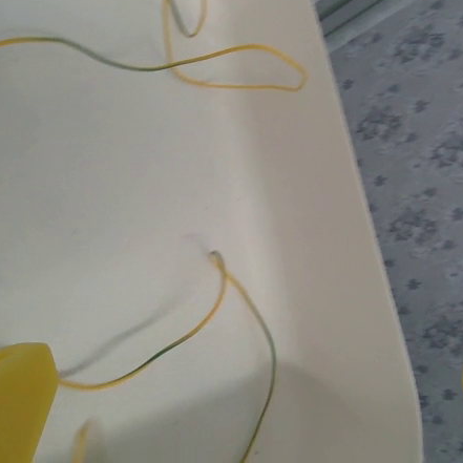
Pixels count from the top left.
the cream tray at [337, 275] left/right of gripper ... right
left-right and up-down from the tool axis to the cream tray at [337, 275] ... right by 0.047 metres / down by 0.066 metres
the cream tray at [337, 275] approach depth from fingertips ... 0.133 metres
